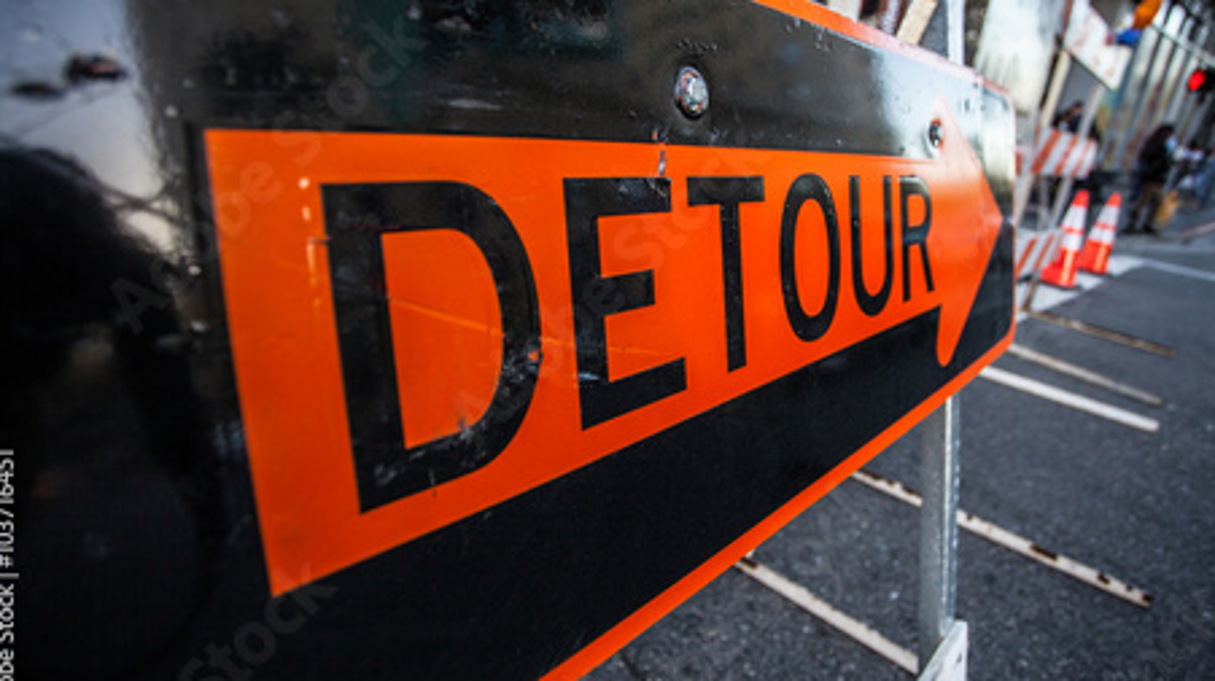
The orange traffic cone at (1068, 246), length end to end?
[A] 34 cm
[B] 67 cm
[B]
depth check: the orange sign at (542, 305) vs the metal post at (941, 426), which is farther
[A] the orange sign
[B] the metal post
[B]
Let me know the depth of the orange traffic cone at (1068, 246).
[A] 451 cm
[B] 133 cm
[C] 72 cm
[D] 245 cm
[A]
